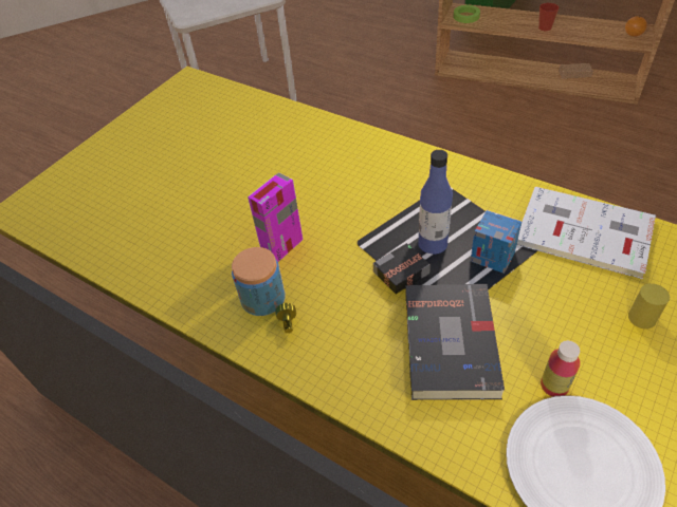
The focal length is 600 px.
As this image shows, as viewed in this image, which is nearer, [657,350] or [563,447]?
[563,447]

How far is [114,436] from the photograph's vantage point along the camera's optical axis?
1484mm

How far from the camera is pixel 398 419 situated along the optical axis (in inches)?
38.48

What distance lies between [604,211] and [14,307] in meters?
1.140

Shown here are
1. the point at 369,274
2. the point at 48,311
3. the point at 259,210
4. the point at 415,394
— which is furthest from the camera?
the point at 369,274

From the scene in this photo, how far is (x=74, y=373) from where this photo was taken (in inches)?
45.97

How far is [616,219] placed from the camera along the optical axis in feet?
3.963

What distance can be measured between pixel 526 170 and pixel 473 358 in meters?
1.406

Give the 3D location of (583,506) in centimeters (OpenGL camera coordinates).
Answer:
(35.4, -36.7, -86.5)

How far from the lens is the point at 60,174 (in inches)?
57.35

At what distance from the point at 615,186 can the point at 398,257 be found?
4.398 ft

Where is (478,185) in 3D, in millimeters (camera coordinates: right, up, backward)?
(311, 152, -1329)

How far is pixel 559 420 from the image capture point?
0.949 meters

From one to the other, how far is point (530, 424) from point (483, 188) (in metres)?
0.560

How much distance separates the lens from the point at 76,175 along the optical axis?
1.450 meters

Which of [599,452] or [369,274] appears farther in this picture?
[369,274]

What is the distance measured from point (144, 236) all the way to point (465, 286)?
0.691 m

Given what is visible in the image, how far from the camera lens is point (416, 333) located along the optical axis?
1.047m

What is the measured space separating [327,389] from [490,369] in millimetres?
275

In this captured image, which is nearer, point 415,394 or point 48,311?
point 48,311

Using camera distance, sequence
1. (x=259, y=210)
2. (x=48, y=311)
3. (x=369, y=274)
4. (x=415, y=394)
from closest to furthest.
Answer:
(x=48, y=311) → (x=415, y=394) → (x=259, y=210) → (x=369, y=274)

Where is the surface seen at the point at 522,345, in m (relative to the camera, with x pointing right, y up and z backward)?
(0.323, -0.163, -1.052)

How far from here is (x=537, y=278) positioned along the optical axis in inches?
45.18
